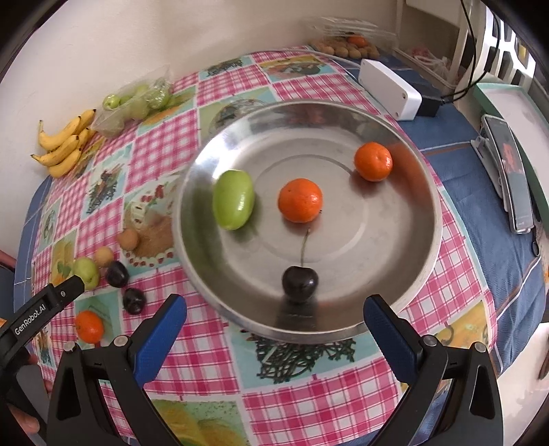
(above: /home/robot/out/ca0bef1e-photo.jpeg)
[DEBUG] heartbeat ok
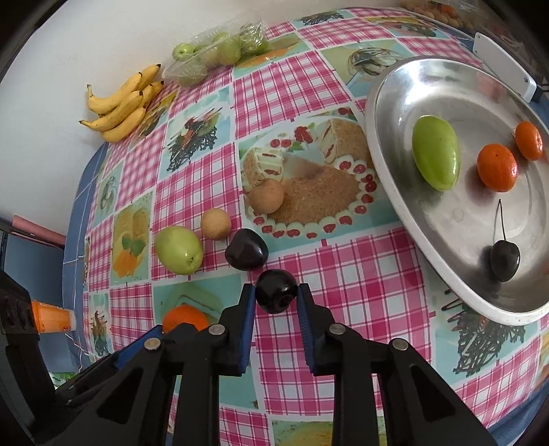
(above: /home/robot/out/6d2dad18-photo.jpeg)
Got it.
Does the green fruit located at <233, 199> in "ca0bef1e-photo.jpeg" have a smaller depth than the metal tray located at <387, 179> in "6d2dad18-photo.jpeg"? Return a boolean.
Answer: false
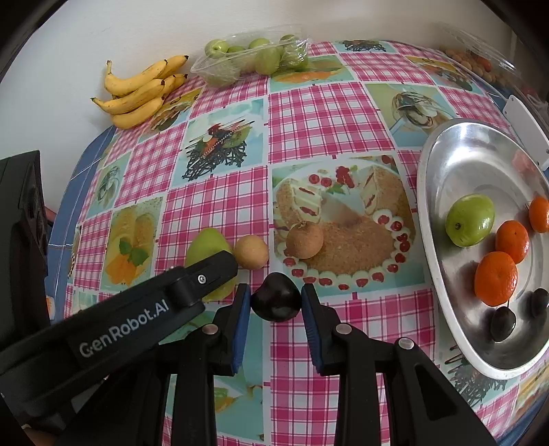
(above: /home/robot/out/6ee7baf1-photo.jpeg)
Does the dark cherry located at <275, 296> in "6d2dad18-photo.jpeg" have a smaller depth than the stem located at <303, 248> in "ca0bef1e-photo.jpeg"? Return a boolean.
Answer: true
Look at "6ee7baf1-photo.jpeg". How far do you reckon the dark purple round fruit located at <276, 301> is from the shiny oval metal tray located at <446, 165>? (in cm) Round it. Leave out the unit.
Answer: 18
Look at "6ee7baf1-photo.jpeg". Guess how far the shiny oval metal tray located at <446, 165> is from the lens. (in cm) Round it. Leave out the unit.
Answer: 13
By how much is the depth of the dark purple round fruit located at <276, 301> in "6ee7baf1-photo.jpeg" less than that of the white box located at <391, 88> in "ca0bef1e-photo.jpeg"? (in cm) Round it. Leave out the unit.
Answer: 8
